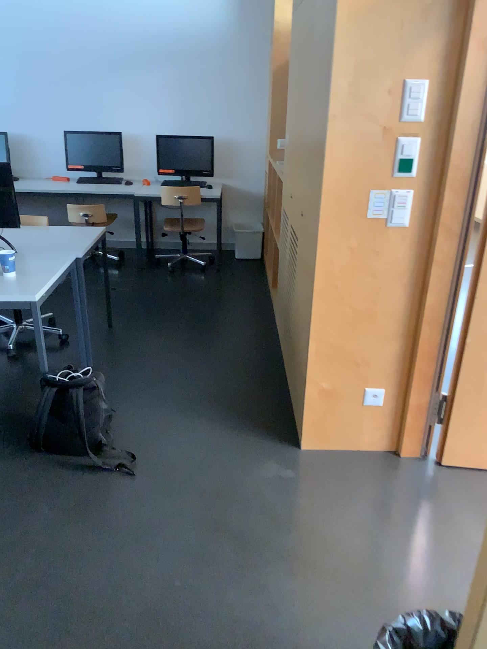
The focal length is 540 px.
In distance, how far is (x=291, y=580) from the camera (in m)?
1.89

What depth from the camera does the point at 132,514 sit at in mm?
2164

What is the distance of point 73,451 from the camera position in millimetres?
2477

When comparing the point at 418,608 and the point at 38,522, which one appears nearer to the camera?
the point at 418,608

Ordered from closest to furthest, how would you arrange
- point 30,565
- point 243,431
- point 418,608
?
point 418,608 < point 30,565 < point 243,431

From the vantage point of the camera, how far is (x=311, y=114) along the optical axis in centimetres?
274

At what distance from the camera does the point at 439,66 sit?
1979mm

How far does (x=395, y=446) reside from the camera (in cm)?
258

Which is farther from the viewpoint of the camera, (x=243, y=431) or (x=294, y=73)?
(x=294, y=73)

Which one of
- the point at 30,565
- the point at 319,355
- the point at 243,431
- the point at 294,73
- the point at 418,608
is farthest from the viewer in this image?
the point at 294,73

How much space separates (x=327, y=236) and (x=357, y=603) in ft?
4.47

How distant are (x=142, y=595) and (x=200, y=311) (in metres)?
2.63

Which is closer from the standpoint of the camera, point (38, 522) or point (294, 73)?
point (38, 522)

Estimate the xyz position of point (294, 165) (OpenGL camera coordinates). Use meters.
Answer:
(0.30, 0.89, -3.14)

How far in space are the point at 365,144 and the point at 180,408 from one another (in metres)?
1.65

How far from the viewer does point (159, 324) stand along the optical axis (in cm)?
400

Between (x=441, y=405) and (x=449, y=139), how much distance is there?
1.17 metres

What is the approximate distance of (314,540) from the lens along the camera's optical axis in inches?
81.2

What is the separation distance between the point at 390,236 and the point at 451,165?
1.14ft

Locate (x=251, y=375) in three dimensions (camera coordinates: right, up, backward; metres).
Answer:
(0.05, -0.35, -3.30)

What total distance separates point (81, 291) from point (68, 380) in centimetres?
152

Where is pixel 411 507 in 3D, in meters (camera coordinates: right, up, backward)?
(0.70, -0.79, -2.25)

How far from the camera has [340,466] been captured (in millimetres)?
2492
